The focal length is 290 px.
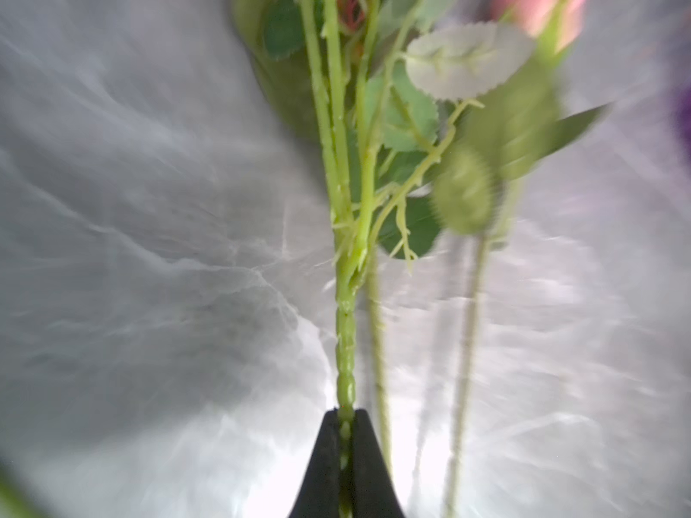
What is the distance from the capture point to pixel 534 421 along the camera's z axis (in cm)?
17.4

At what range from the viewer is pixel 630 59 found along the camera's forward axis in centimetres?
23.4

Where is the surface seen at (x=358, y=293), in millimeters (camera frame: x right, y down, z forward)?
(6, 16, 146)

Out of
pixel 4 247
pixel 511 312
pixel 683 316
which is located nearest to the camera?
pixel 4 247

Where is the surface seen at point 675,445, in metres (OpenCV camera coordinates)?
(0.249, 0.131, 0.213)

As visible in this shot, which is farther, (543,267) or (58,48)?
(543,267)

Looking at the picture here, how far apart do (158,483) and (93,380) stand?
4.6 centimetres

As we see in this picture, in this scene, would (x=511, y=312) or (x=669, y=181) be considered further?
(x=669, y=181)

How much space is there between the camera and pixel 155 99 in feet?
0.410

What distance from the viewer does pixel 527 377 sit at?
0.574 ft

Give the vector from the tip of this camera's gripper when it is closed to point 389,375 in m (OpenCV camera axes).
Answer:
(0.022, 0.004, 0.054)

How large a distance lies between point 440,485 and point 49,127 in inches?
9.15

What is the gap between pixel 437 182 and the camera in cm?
13.9

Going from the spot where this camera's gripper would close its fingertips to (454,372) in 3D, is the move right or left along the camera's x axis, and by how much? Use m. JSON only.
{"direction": "right", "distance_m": 0.060}

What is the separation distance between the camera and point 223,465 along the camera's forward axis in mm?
121

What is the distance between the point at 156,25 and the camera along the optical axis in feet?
0.419

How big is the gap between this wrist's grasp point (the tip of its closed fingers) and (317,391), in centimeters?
4.5

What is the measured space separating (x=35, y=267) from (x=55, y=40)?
84 mm

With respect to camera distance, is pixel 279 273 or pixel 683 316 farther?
pixel 683 316

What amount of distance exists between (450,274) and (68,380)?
0.574 feet

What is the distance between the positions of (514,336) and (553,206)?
88 mm

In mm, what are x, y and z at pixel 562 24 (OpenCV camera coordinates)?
(110, -111, 147)

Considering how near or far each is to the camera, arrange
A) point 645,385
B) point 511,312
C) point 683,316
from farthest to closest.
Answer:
point 683,316 > point 645,385 > point 511,312

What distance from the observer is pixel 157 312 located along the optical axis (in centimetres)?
11.9

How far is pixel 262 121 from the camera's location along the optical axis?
138mm

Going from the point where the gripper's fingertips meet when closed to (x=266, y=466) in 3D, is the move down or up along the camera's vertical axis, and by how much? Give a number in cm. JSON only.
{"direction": "down", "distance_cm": 3.3}

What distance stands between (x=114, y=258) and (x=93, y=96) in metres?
0.062
